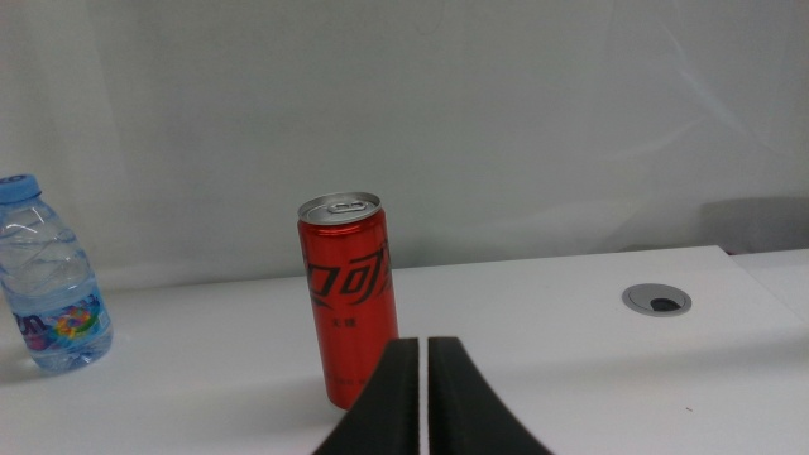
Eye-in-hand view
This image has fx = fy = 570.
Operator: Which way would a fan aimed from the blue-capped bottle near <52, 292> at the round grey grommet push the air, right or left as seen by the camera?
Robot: right
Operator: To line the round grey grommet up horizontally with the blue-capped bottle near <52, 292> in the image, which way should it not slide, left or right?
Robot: right
